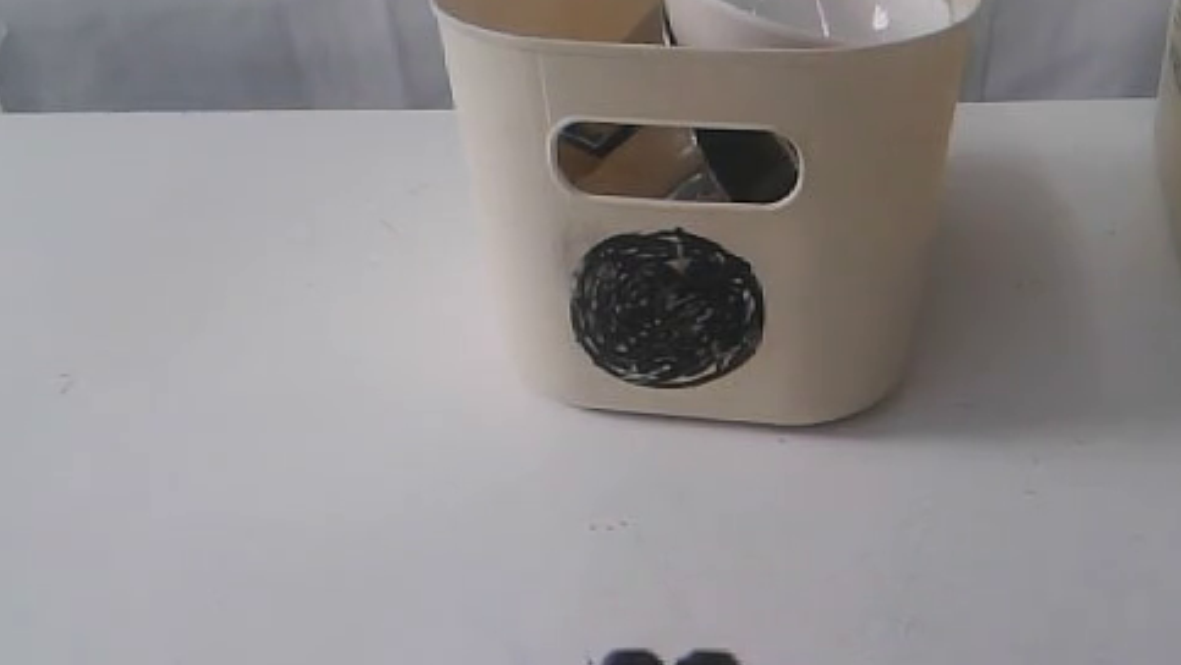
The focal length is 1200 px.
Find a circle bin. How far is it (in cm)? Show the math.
Pixel: (852, 253)
Opposite edges: (470, 156), (945, 156)
Span in the image = 945 - 470 = 475 px
True span ≈ 15.3 cm
Distance from the camera = focal length · true span / span in the image = 1200 · 15.3 / 475 = 38.7 cm
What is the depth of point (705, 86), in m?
0.35
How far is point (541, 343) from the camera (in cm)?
43.2
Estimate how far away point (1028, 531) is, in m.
0.39
